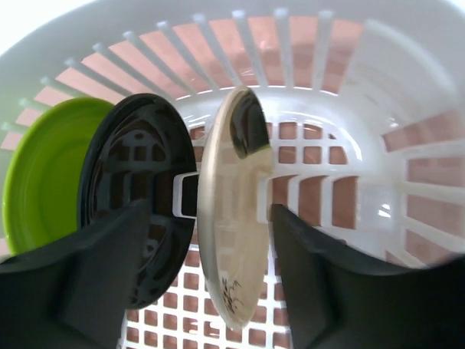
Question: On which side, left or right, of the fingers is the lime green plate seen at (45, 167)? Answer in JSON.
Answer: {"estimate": "left"}

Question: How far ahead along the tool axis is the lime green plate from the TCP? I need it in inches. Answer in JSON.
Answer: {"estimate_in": 1.9}

